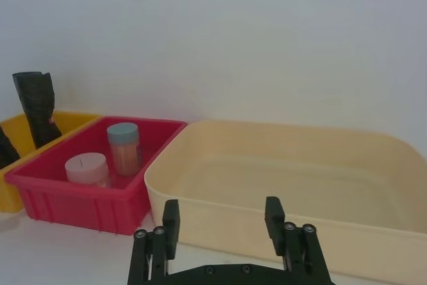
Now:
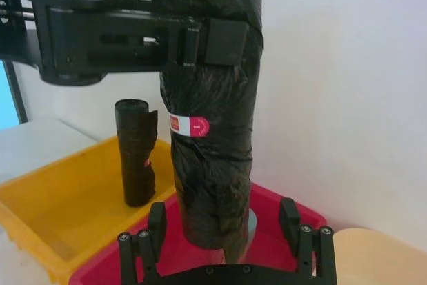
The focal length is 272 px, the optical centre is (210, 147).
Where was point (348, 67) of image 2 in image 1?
[169, 18]
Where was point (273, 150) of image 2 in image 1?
[145, 89]
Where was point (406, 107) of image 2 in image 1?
[205, 34]
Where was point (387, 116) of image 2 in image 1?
[198, 43]
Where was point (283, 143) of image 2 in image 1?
[149, 82]
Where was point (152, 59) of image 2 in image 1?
moved
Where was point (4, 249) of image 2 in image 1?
out of view
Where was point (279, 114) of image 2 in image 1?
[140, 61]
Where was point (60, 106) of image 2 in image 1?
out of view
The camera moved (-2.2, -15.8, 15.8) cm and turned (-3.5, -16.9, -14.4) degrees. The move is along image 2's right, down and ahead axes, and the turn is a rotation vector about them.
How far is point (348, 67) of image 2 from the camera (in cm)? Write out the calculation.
Match in image 1: (169, 18)
Lens distortion: small
With the camera's turn undone = (169, 18) rotated by (3.5, 16.9, 14.4) degrees = (286, -2)
Disparity in y = -2 - 67 = -69 px
Pixels from centre = -2 - 147 = -149 px
Depth = (focal length · move down - pixels from centre · move ahead) / disparity = (272 · (-15.8) - (-149) · 15.8) / (-69) = (-4297.6 - (-2354.2)) / (-69) = -1943.4 / (-69) = 28.2 cm
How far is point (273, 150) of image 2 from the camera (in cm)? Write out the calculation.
Match in image 1: (145, 89)
Lens distortion: small
With the camera's turn undone = (145, 89) rotated by (3.5, 16.9, 14.4) degrees = (244, 68)
Disparity in y = 68 - 150 = -82 px
Pixels from centre = 68 - 147 = -79 px
Depth = (focal length · move down - pixels from centre · move ahead) / disparity = (272 · (-15.8) - (-79) · 15.8) / (-82) = (-4297.6 - (-1248.2)) / (-82) = -3049.4 / (-82) = 37.2 cm
